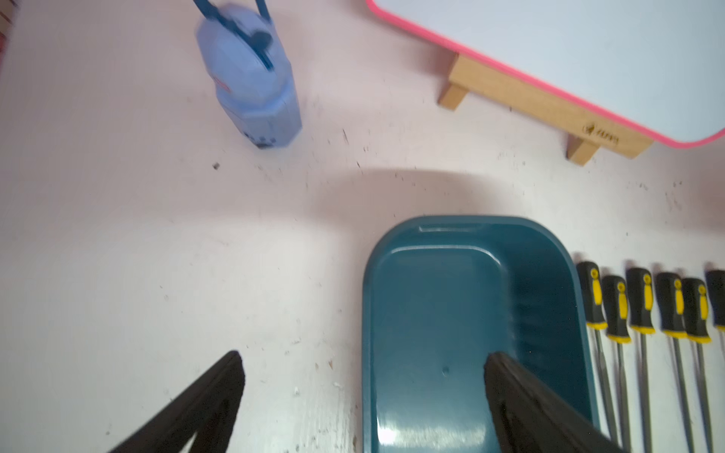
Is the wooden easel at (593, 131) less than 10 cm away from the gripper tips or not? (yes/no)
No.
